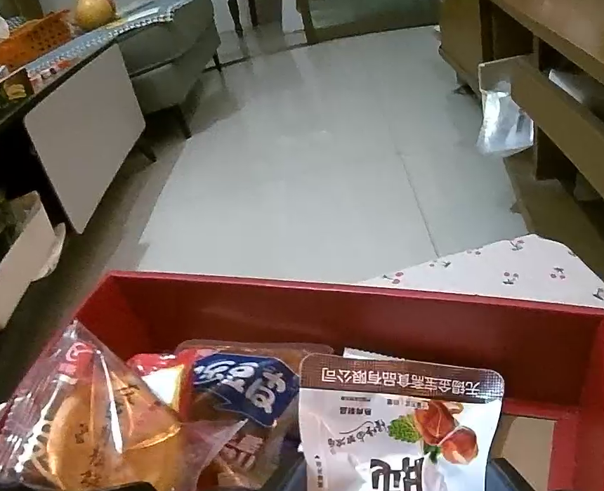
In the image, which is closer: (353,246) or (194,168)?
(353,246)

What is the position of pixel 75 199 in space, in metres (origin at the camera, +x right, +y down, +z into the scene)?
(-0.478, -0.112, 1.032)

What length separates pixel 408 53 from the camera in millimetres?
1955

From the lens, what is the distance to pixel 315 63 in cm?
208.6

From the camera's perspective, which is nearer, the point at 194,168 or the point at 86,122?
the point at 86,122

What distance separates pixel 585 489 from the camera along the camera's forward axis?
0.559ft

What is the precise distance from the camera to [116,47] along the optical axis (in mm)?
1352

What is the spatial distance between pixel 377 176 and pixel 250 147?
0.461 m

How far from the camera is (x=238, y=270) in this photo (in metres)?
0.959

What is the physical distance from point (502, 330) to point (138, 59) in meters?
1.491

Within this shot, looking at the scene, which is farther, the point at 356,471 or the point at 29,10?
the point at 29,10

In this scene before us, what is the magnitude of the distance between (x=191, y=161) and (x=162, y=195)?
0.611ft

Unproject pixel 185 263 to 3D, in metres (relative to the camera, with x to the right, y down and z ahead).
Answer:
(-0.231, 0.029, 1.027)

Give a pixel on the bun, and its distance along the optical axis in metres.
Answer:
[93,433], 0.171 metres

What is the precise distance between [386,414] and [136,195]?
1343 mm

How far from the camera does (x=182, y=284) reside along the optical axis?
0.301 m

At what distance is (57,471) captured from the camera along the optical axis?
15.9 cm

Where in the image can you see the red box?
(362, 298)

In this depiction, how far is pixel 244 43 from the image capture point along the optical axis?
285.1 centimetres
